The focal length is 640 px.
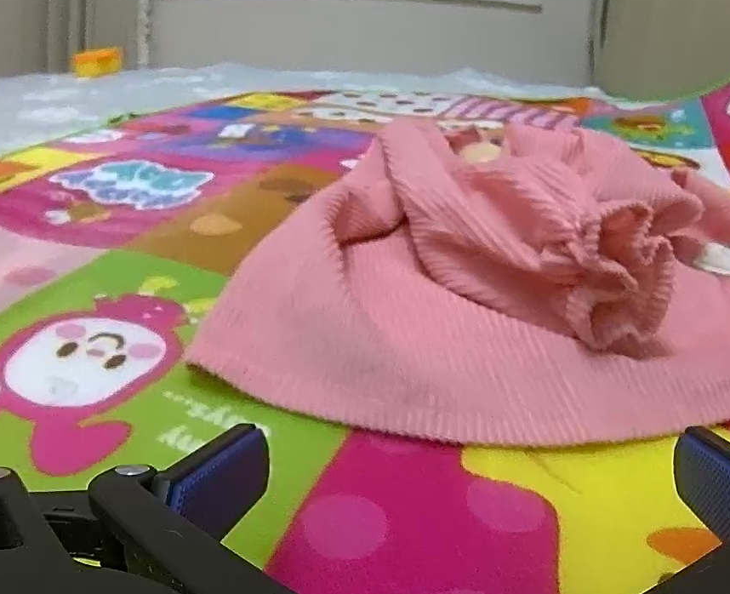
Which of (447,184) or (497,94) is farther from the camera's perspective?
(497,94)

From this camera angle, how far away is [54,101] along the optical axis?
101.1cm

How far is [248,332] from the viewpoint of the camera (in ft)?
0.797

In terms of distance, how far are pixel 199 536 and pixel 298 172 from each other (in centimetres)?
42.6

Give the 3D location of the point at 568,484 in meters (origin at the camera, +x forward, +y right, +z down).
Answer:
(0.189, 0.063, 0.061)

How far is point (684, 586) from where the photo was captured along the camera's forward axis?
6.2 centimetres

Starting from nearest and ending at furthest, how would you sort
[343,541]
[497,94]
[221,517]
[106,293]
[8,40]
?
1. [221,517]
2. [343,541]
3. [106,293]
4. [497,94]
5. [8,40]

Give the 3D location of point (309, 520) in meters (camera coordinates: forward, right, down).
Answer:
(0.176, -0.018, 0.064)

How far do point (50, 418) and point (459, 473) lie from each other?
14.9 cm

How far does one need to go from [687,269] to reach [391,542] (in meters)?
0.221

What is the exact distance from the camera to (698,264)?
1.028 feet

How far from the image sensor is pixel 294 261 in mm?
255

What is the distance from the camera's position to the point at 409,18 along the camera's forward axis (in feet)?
7.332

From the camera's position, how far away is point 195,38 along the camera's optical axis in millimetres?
2301

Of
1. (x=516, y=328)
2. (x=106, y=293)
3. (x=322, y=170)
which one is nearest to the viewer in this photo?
(x=516, y=328)

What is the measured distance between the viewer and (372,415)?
0.212 m

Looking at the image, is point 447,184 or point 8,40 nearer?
point 447,184

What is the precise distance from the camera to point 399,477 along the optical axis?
19.1 centimetres

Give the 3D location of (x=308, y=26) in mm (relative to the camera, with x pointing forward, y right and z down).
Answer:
(2266, -242, -1018)

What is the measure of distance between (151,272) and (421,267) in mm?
142

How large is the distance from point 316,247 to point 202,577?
19.5 cm

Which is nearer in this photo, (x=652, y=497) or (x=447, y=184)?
(x=652, y=497)

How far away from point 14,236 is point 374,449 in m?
0.312
